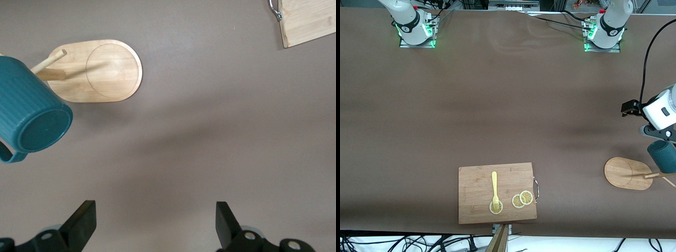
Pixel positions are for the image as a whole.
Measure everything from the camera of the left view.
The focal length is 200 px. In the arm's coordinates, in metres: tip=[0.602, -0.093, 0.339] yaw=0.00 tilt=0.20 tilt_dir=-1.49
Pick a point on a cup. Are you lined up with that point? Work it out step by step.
Cup: pixel (32, 111)
Spot straight below the gripper: (162, 114)
Error right in the picture ≈ -0.139 m
Error up in the picture ≈ 0.064 m
Picture right, in the arm's axes = (cos(yaw), sin(yaw)) = (cos(0.00), sin(0.00)) = (1.000, 0.000)
Picture up, in the arm's axes = (-sin(yaw), cos(yaw)) = (0.000, 1.000)
Move = error right × picture right + error up × picture up = -0.139 × (1.000, 0.000) + 0.064 × (0.000, 1.000) = (-0.139, 0.064) m
Goal = tip + move = (0.602, -0.093) + (-0.139, 0.064) = (0.463, -0.029) m
Length of the move = √((-0.139)² + 0.064²) = 0.153 m
Lined up (within 0.02 m)? 0.153 ≥ 0.02, so no
